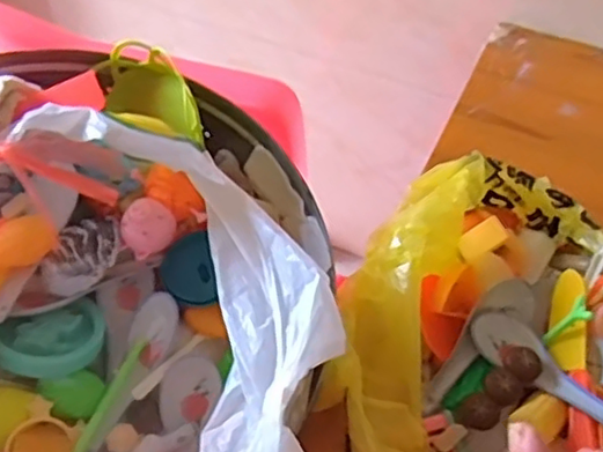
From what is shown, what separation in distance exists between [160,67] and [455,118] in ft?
1.083

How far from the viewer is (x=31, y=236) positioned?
0.483m

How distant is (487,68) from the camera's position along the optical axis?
83.4 cm

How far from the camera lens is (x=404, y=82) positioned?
1.040 m

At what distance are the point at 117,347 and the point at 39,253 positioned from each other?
83 mm

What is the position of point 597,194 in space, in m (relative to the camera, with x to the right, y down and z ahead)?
(0.291, -0.030, 0.739)

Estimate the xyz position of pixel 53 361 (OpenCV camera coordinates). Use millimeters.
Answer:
(-164, 90, 471)

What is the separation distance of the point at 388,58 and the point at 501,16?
171 mm

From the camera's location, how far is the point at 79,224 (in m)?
0.494

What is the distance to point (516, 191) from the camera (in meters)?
0.621

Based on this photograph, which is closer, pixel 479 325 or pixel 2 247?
pixel 2 247

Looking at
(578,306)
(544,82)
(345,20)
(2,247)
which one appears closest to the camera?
(2,247)

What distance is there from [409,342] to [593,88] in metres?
0.463

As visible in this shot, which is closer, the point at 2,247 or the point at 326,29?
the point at 2,247

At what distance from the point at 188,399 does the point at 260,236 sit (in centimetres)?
12.3

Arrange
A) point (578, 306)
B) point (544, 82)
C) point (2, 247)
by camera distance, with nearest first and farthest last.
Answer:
point (2, 247) → point (578, 306) → point (544, 82)

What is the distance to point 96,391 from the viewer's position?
18.66 inches

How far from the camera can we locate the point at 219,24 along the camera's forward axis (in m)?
1.114

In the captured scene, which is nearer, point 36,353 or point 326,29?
point 36,353

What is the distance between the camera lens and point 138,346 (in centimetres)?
48.6

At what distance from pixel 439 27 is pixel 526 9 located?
0.373 ft

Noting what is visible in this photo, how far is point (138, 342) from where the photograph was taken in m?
0.487

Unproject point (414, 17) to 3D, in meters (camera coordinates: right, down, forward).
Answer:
(0.145, -0.269, 0.972)
